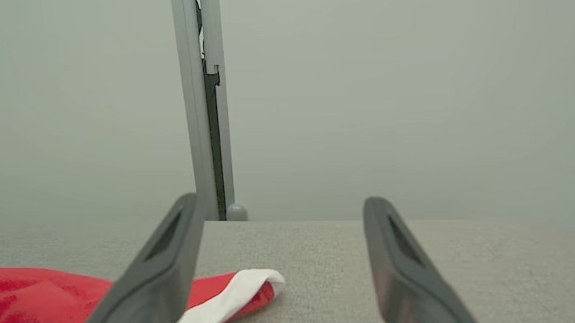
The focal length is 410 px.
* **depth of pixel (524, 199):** 0.737 metres
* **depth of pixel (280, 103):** 0.709 metres
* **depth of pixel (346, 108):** 0.704 metres
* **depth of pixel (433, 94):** 0.688 metres
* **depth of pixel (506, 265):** 0.364 metres
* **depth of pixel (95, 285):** 0.292 metres
